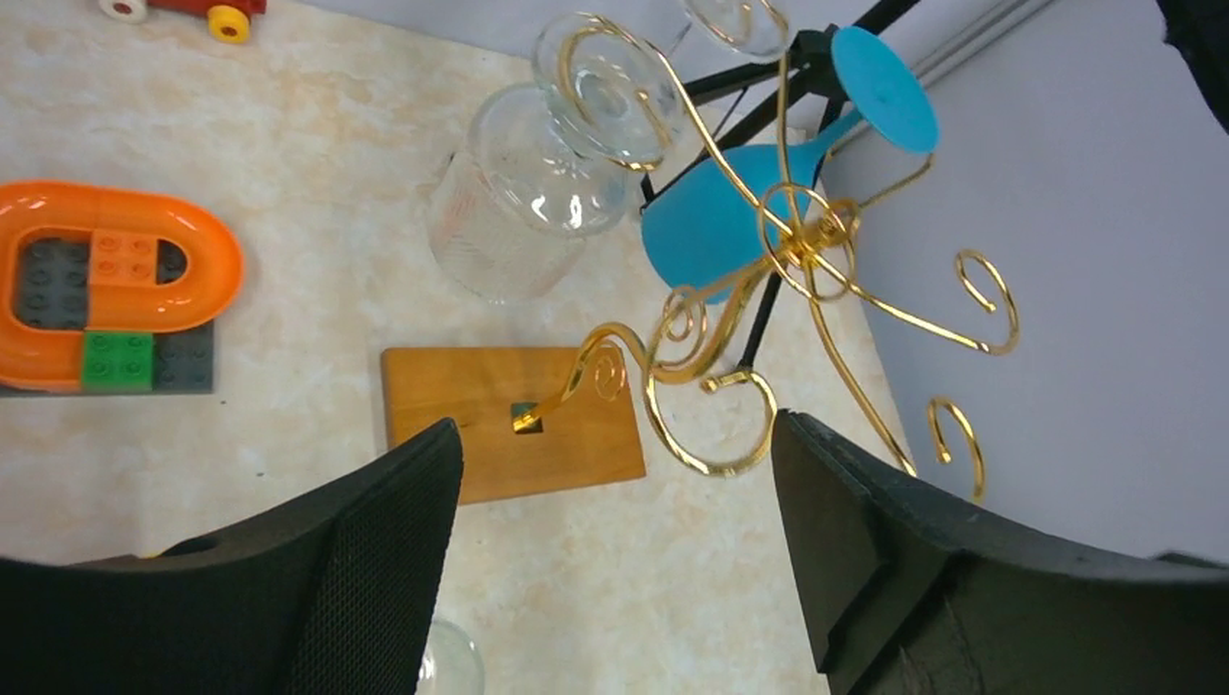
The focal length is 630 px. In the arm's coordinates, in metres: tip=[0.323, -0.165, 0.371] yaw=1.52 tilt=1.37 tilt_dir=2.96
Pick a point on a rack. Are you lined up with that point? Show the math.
Rack: at (789, 239)
Spot straight below the gripper: (342, 575)
Gap right in the picture ≈ 0.101 m
Gap up in the picture ≈ 0.113 m
Picture right, in the arm's axes = (cos(yaw), sin(yaw)) = (cos(1.52), sin(1.52)) = (0.051, 0.999)
Picture up, in the arm's axes = (-sin(yaw), cos(yaw)) = (-0.999, 0.051)
Move = gap right * picture right + gap up * picture up = 0.101 * (0.051, 0.999) + 0.113 * (-0.999, 0.051) = (-0.108, 0.107) m
Goal = tip + move = (0.323, -0.165) + (-0.108, 0.107) = (0.215, -0.058) m
Length of the move = sqrt((-0.108)^2 + 0.107^2) = 0.152 m
Lined up (within 0.02 m)? 0.152 >= 0.02, so no
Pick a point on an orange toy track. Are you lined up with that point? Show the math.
Orange toy track: at (116, 288)
Spot straight below the gripper: (342, 575)
Gap right in the picture ≈ -0.166 m
Gap up in the picture ≈ 0.149 m
Picture right, in the arm's axes = (cos(yaw), sin(yaw)) = (cos(1.52), sin(1.52)) = (0.051, 0.999)
Picture up, in the arm's axes = (-sin(yaw), cos(yaw)) = (-0.999, 0.051)
Move = gap right * picture right + gap up * picture up = -0.166 * (0.051, 0.999) + 0.149 * (-0.999, 0.051) = (-0.157, -0.158) m
Goal = tip + move = (0.323, -0.165) + (-0.157, -0.158) = (0.166, -0.323) m
Length of the move = sqrt((-0.157)^2 + (-0.158)^2) = 0.223 m
Lined up (within 0.02 m)? 0.223 >= 0.02, so no
